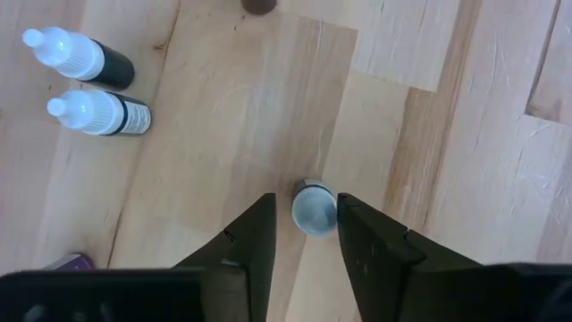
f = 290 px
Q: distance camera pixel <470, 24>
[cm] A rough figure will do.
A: 14
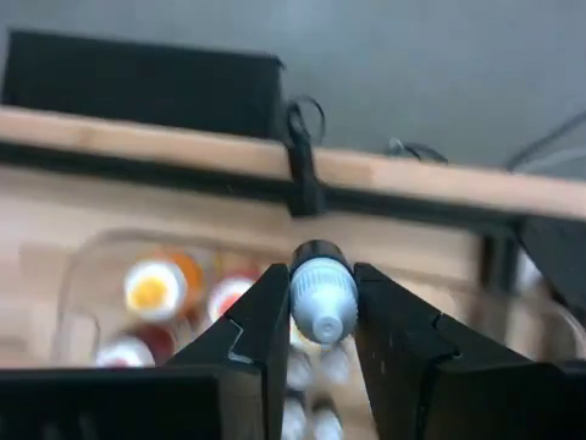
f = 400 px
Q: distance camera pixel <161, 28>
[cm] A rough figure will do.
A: 111
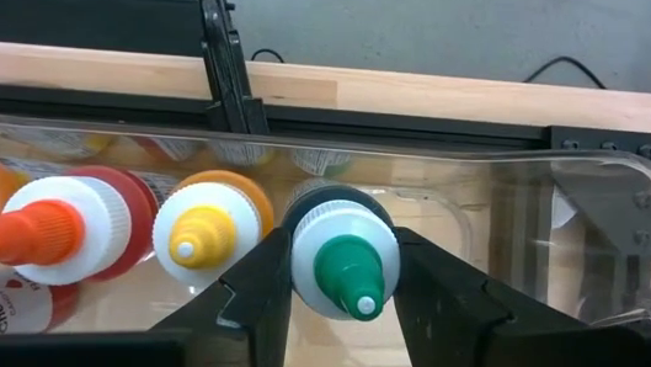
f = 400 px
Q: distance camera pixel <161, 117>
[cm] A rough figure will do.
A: 18
